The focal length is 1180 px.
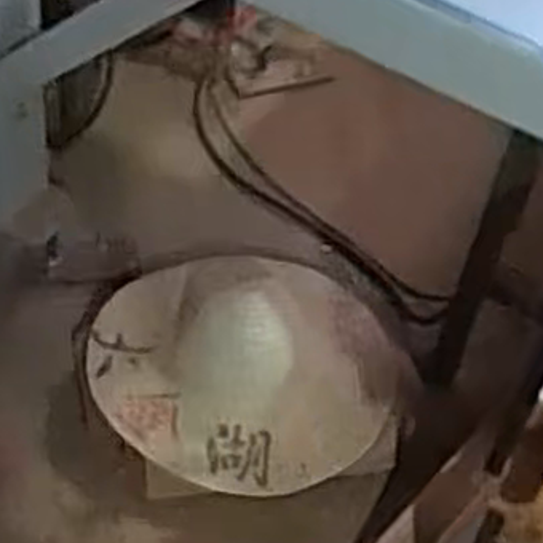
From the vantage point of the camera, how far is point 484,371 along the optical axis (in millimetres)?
1619

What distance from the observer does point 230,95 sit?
83.52 inches

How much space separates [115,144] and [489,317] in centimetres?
75.6

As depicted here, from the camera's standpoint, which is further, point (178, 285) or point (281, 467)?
point (178, 285)

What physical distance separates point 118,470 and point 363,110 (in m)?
0.86

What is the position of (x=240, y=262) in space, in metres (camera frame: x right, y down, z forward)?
(-0.046, -0.013, 1.745)

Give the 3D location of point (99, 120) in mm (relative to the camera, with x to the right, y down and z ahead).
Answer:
(-291, -255, 2000)

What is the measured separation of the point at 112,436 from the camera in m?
1.59

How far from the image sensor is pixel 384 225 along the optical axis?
2.12 metres

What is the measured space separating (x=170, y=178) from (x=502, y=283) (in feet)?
2.19

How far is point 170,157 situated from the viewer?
203.6 cm

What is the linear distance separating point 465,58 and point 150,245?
48.49 inches

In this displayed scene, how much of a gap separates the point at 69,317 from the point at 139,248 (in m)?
0.27

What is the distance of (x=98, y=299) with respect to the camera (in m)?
1.78

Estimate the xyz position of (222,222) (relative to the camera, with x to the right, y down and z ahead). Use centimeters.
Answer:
(-8.2, -8.1, 198.3)

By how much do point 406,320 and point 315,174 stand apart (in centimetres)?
48.3

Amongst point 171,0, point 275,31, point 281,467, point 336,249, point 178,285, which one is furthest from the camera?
point 275,31

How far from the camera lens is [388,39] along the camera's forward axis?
80.9 cm

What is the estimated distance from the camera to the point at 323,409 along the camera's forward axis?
158.8 centimetres

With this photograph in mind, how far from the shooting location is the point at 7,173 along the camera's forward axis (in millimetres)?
1663

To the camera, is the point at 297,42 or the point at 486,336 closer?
the point at 486,336

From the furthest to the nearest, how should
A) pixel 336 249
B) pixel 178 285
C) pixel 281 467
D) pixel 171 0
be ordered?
pixel 336 249
pixel 178 285
pixel 281 467
pixel 171 0

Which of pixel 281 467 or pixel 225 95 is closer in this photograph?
pixel 281 467
